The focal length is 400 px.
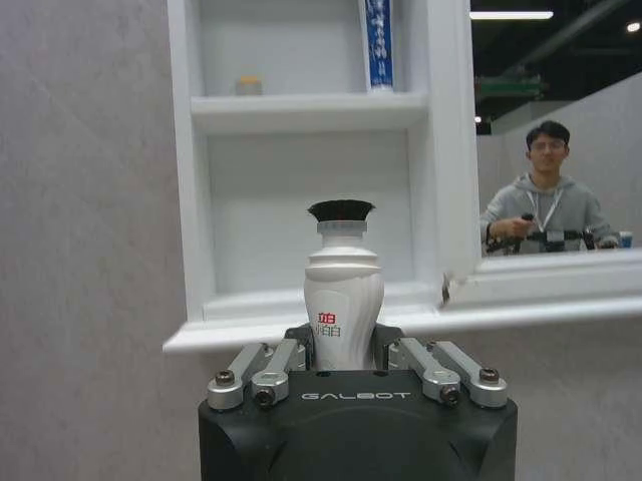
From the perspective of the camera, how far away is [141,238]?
1.685 ft

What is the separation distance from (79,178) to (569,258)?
2.011 ft

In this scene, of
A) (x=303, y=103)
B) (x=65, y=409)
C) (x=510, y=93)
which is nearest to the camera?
(x=303, y=103)

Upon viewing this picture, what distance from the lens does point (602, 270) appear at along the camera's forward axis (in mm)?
456

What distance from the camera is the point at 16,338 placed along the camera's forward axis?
50.7cm

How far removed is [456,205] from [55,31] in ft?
1.783

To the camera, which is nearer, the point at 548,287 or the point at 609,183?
the point at 548,287

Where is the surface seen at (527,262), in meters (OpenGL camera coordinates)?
(0.233, -0.018, -0.448)

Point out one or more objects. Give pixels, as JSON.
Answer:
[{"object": "white black-capped bottle", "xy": [343, 301]}]

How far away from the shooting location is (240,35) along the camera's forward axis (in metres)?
0.501

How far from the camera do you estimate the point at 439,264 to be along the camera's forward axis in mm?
434

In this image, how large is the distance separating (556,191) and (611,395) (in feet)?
1.088

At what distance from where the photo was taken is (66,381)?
1.689 feet

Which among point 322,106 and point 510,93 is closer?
point 322,106

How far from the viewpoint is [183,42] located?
15.99 inches

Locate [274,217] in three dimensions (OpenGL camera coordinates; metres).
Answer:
(-0.063, 0.037, -0.514)

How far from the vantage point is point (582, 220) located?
19.93 inches

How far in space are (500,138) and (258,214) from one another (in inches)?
12.48
